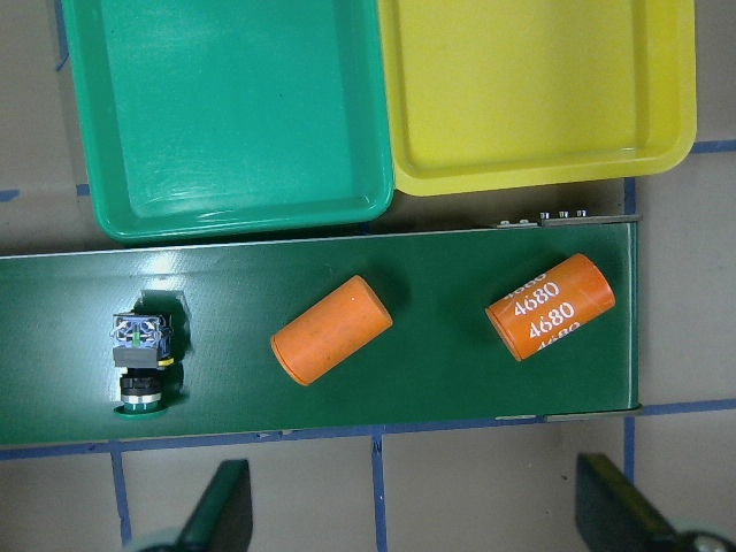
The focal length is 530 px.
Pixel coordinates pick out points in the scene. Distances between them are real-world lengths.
Could you work out the distance between the point at 526,113 and the point at 280,61? Roughly is fine.
217 millimeters.
closer to camera: the point at 503,251 or the point at 467,436?
The point at 503,251.
Report the depth value at the point at 526,113. Roughly is fine.
464 millimeters.
